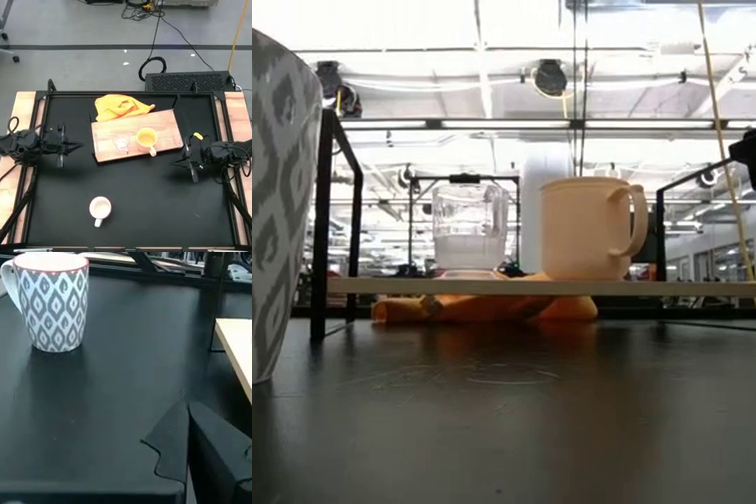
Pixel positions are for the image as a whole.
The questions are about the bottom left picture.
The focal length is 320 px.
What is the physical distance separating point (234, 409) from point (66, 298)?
0.220m

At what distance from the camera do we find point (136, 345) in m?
0.430

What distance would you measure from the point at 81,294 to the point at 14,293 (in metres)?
0.096

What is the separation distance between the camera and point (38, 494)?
0.119 ft

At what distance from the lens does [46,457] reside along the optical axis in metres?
0.269

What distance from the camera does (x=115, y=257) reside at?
29.12 inches

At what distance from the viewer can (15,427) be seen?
0.299 meters

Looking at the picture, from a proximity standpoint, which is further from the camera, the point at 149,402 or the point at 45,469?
the point at 149,402

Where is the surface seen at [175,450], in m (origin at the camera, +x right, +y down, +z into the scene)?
(0.011, 0.016, 0.070)

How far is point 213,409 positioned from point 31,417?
0.178 meters

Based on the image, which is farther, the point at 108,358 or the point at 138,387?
the point at 108,358

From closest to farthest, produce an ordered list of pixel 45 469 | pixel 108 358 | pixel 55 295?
pixel 45 469 < pixel 55 295 < pixel 108 358

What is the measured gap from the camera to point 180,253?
95.90 inches

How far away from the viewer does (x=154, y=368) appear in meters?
0.384

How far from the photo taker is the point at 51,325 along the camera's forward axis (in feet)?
1.247

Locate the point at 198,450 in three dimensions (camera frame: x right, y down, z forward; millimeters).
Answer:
(19, 19, 84)

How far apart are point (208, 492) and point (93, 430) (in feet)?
0.728
